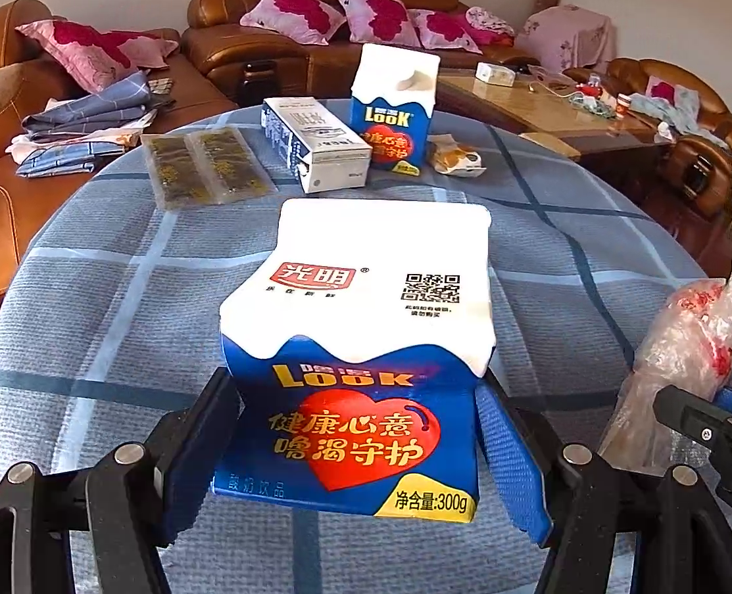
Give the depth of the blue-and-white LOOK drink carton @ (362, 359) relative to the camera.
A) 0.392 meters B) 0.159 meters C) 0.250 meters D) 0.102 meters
D)
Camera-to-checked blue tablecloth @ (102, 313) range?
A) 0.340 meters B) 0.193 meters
B)
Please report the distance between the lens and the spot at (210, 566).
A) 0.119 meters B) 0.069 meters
A)
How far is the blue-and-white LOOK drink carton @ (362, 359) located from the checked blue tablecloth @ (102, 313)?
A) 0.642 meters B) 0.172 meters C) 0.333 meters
B)
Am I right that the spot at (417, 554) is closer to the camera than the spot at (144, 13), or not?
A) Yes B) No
A)
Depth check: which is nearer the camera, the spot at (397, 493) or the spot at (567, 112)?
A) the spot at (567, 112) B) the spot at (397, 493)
B)
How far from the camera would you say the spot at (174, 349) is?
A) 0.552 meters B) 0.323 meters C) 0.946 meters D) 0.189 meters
D)
